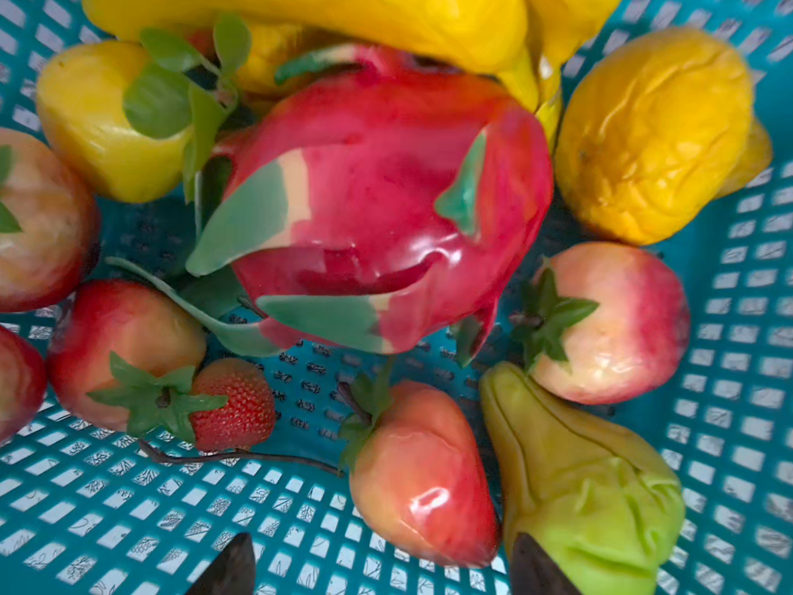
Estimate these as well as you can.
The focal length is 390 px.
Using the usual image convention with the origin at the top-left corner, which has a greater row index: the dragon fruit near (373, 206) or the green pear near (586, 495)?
the green pear
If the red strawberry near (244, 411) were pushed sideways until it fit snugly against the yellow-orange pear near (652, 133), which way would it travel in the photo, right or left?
right
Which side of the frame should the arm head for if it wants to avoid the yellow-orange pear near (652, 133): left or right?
left
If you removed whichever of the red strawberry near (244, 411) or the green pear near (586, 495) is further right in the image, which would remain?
the red strawberry
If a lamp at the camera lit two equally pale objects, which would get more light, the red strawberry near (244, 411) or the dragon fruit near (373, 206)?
the dragon fruit
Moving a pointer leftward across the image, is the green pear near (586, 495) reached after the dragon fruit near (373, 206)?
no
